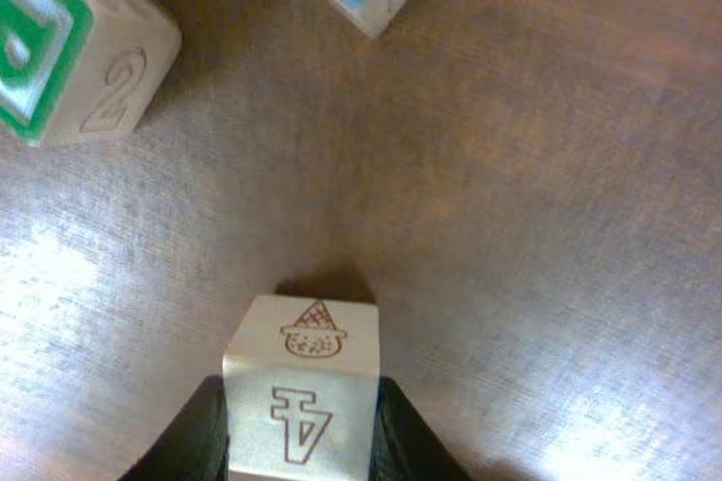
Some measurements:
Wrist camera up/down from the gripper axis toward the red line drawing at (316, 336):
Up
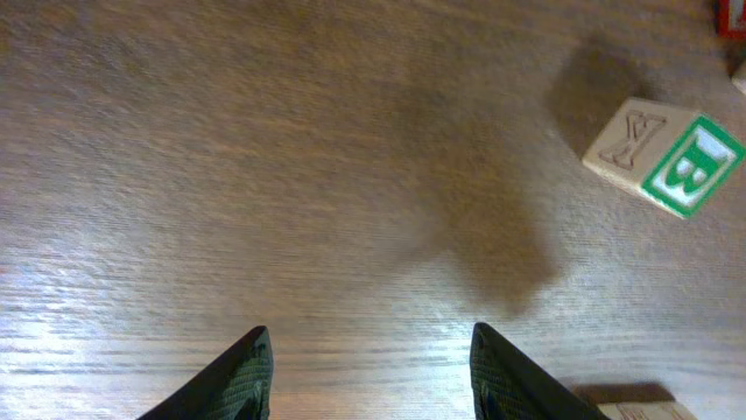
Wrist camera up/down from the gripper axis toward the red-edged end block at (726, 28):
Up
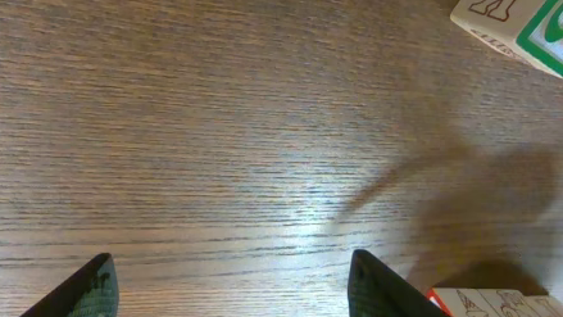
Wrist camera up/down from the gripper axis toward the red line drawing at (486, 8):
Up
